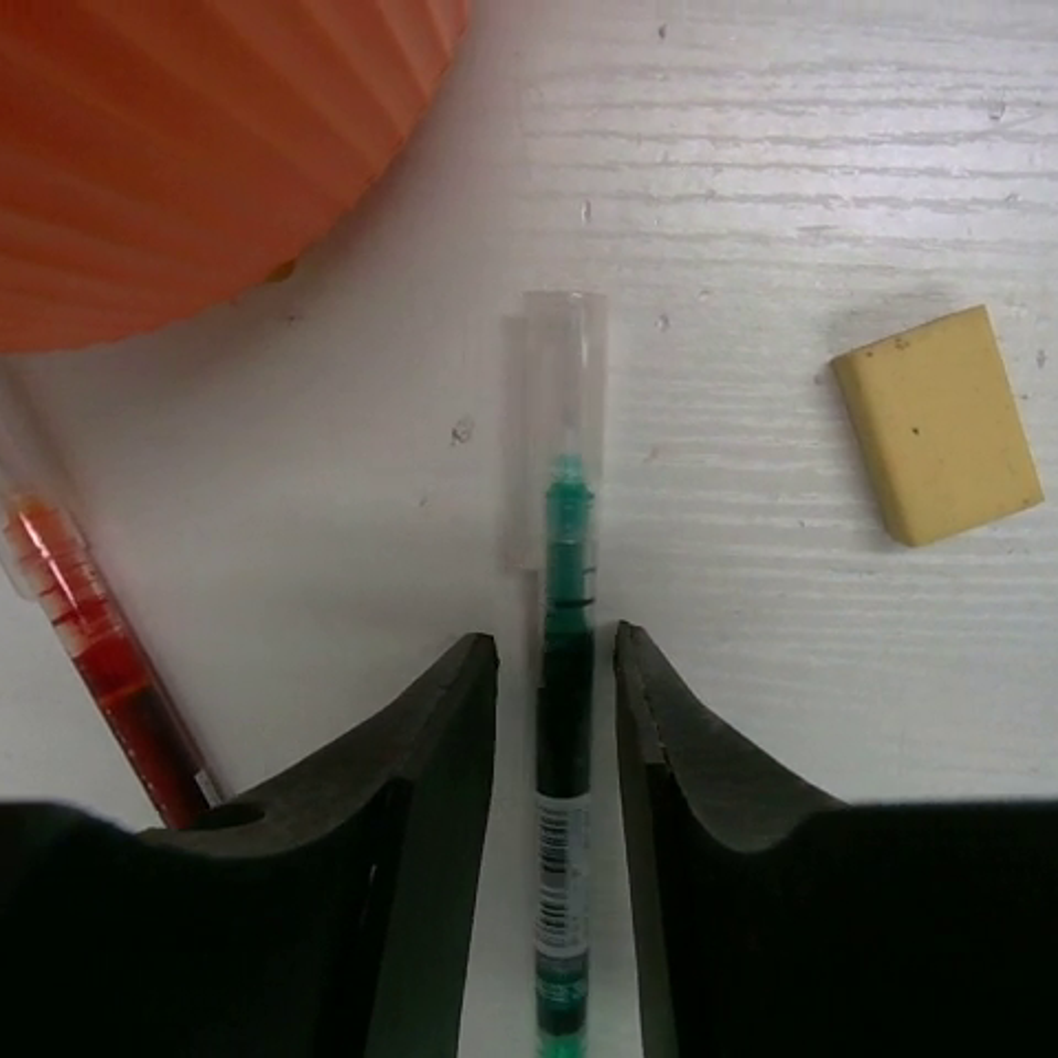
Prompt: Is the tan eraser at pixel [935, 426] small enough across to fit a 52 mm opening? (yes/no)
Response: yes

Prompt: Checking: how far is the tan eraser at pixel [935, 426] from my camera right now? (Unit: millimetres) Tell me briefly.
Response: Close to 135 mm.

Prompt: Give me the depth of the thin dark pen at pixel [565, 664]. (Unit: millimetres) Tell me briefly.
Response: Around 145 mm.

Prompt: What's the distance from my viewpoint to the red pen at pixel [87, 629]? (Unit: millimetres) Tell me briefly.
Response: Approximately 145 mm.

